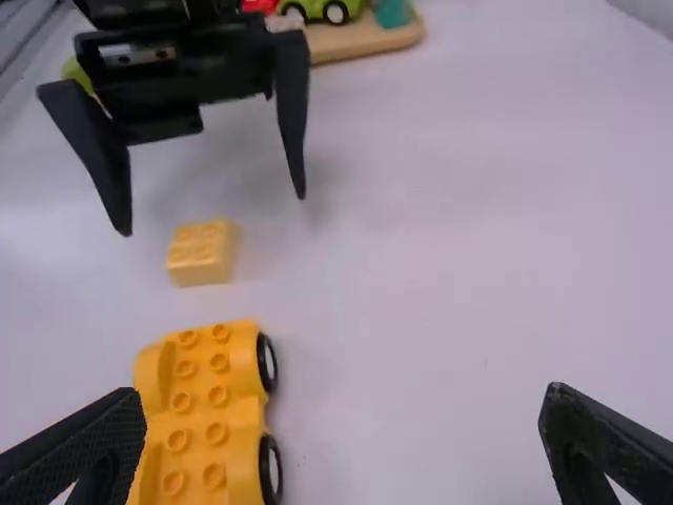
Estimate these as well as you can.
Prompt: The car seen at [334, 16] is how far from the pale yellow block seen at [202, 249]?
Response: 345 millimeters

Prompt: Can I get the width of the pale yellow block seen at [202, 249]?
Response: 40 millimeters

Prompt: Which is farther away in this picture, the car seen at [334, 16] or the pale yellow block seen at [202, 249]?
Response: the car

